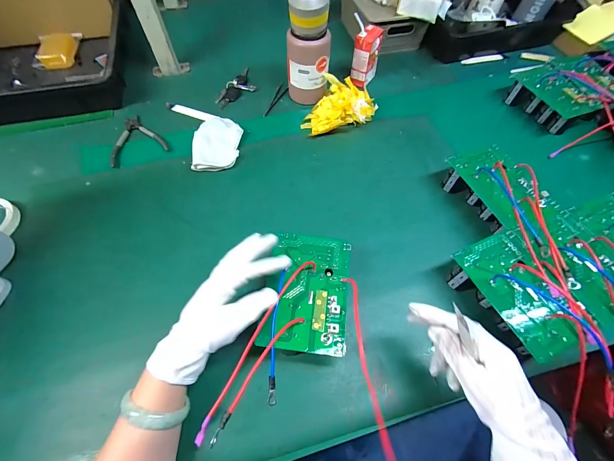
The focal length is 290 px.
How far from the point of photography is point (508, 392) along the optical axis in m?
0.257

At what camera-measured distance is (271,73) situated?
0.714m

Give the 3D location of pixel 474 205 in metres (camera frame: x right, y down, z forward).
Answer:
(0.298, -0.044, 0.512)

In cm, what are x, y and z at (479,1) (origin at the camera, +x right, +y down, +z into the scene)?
(47.0, -62.3, 78.5)

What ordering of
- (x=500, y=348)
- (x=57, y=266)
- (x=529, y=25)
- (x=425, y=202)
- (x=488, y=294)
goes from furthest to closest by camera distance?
(x=529, y=25), (x=425, y=202), (x=57, y=266), (x=488, y=294), (x=500, y=348)

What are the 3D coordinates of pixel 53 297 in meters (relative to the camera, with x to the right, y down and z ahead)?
(-0.369, 0.098, 0.418)

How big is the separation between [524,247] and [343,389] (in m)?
0.324

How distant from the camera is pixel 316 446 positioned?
34.9cm

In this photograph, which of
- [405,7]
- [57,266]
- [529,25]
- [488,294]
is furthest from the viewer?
[529,25]

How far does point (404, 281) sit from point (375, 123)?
0.345 m

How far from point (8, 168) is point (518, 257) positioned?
2.938 feet

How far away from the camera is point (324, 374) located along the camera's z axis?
0.376m

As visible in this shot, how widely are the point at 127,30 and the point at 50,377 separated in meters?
0.812

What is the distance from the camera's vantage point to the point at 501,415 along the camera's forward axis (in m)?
0.253

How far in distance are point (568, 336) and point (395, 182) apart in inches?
13.05

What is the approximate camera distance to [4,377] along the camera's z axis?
0.369 metres

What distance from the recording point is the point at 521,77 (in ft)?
2.043

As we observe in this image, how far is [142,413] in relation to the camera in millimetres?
287

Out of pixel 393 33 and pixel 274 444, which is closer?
pixel 274 444

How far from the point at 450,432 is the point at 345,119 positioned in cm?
56.8

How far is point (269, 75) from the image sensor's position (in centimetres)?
71.4

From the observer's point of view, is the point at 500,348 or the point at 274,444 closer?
the point at 500,348

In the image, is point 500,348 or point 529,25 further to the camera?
point 529,25
